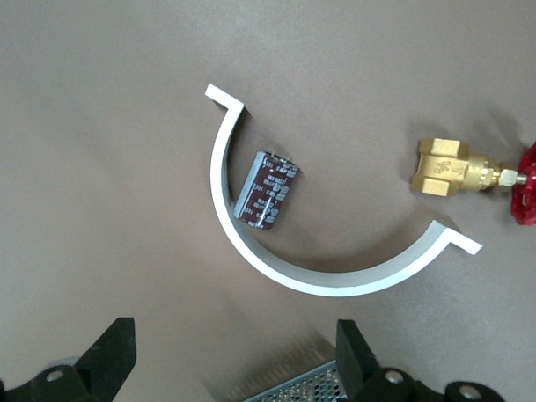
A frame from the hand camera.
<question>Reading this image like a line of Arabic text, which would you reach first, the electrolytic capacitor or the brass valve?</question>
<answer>The brass valve</answer>
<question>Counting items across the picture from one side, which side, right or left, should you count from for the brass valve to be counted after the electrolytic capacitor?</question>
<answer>Left</answer>
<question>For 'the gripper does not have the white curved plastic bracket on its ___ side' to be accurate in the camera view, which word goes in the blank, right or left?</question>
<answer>Left</answer>
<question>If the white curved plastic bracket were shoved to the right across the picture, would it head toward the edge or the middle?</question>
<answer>The edge</answer>
